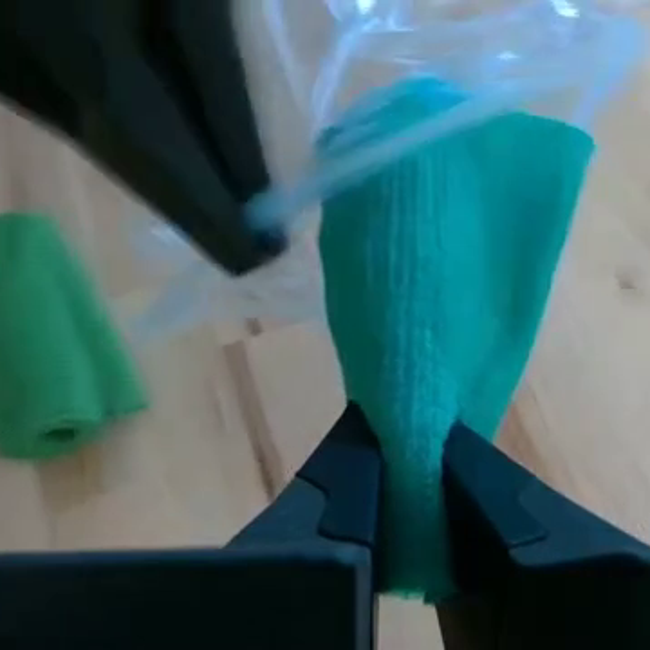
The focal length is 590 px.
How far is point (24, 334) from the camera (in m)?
0.232
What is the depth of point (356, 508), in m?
0.067
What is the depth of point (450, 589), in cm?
7.6
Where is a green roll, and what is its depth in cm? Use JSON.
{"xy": [47, 345], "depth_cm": 23.2}
